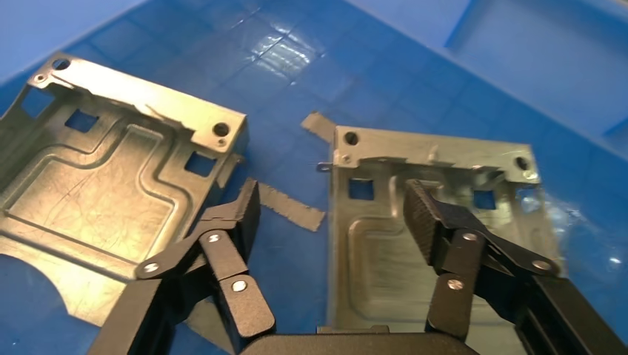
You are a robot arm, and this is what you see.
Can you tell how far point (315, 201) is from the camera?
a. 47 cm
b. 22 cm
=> b
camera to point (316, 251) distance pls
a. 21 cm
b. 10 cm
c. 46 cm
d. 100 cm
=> a
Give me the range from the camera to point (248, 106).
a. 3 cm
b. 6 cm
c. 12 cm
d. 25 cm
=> d
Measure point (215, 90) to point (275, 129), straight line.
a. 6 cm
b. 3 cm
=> a
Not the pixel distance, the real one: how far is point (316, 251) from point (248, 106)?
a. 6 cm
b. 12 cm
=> b
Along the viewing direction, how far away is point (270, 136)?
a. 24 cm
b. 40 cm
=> a
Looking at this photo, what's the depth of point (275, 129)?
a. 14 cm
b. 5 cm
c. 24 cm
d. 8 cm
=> c
